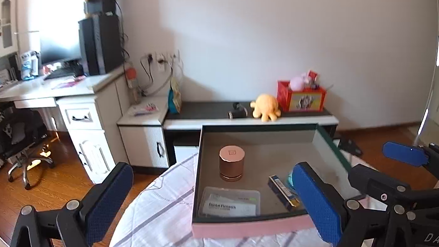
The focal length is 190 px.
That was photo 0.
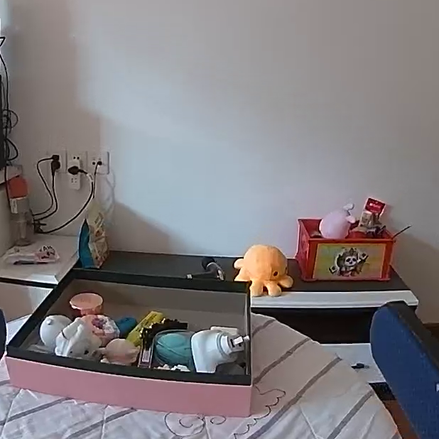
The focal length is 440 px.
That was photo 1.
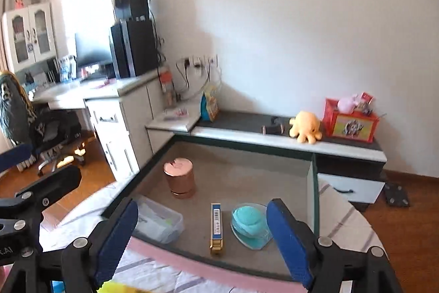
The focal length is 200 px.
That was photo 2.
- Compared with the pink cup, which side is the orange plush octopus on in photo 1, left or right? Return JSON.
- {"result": "right"}
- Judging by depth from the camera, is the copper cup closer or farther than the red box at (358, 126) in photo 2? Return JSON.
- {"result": "closer"}
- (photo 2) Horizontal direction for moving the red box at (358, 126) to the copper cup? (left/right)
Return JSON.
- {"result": "left"}
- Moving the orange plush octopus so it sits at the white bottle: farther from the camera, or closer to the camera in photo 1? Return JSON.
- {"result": "closer"}
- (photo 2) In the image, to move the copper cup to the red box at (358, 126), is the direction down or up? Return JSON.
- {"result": "up"}
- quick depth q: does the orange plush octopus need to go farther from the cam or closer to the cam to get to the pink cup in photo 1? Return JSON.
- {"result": "closer"}
